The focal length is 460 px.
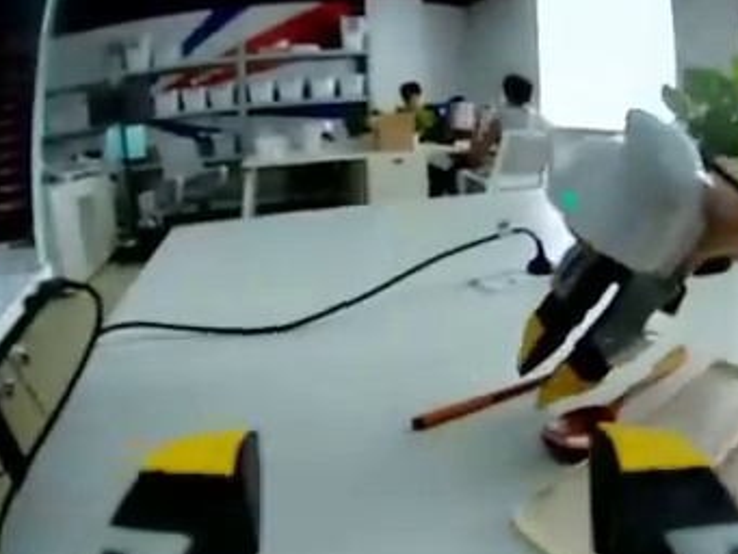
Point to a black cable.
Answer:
(310, 319)

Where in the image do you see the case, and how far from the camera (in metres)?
[713, 399], 0.254 metres

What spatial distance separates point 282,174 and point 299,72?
145.9cm

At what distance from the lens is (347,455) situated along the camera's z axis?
272 mm

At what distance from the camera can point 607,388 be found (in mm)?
303

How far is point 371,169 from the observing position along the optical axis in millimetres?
2896

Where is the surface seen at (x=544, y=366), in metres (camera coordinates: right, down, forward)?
(0.141, 0.076, 0.346)

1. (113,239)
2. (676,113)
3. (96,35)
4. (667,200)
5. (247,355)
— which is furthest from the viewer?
(96,35)

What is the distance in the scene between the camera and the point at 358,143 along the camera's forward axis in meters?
3.142

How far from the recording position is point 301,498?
0.237 metres

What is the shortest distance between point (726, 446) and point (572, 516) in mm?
121

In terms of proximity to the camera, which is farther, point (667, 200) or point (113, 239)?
point (113, 239)

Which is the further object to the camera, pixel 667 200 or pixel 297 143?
pixel 297 143

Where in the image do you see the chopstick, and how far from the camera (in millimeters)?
(462, 407), 301 millimeters

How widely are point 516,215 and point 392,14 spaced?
16.076 feet

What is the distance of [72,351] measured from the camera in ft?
6.712

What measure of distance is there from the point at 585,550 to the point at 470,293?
1.184 feet

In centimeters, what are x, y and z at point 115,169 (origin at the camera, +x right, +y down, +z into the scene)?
(-227.3, -87.2, 347.5)

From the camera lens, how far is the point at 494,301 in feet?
1.585

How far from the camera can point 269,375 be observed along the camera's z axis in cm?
37.2
